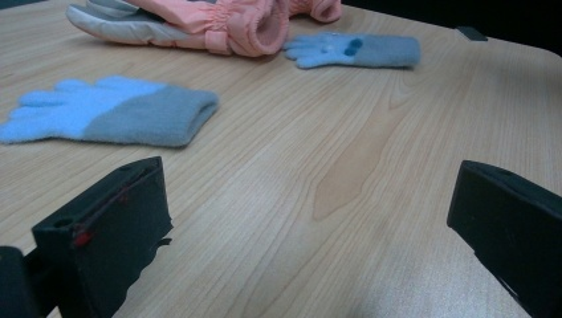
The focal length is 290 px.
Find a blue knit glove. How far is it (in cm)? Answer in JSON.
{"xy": [325, 49], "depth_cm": 28.0}
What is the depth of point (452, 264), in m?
0.131
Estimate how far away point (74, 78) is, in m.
0.241
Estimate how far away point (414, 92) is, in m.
0.250
